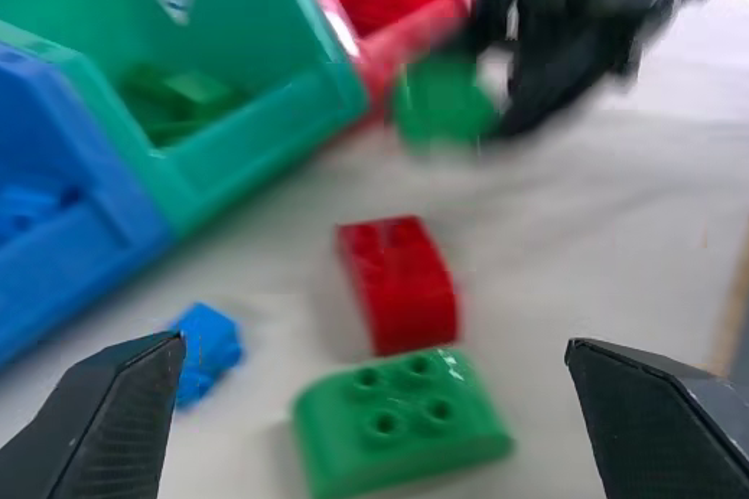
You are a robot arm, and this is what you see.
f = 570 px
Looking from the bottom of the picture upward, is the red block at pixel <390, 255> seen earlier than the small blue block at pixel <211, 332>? No
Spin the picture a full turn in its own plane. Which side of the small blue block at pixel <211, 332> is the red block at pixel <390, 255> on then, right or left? Right
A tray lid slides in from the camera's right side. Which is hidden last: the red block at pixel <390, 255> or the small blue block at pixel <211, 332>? The small blue block
